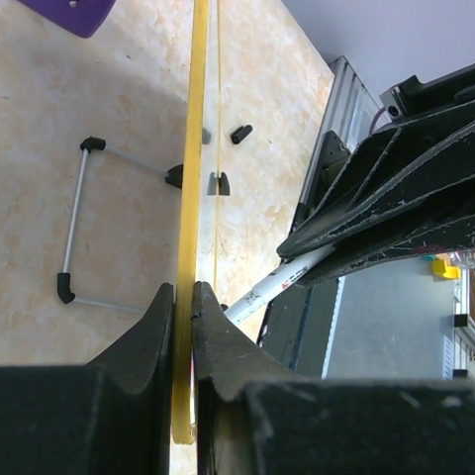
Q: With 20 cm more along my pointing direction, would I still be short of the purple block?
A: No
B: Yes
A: B
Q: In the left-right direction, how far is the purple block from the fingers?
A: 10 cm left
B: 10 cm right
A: A
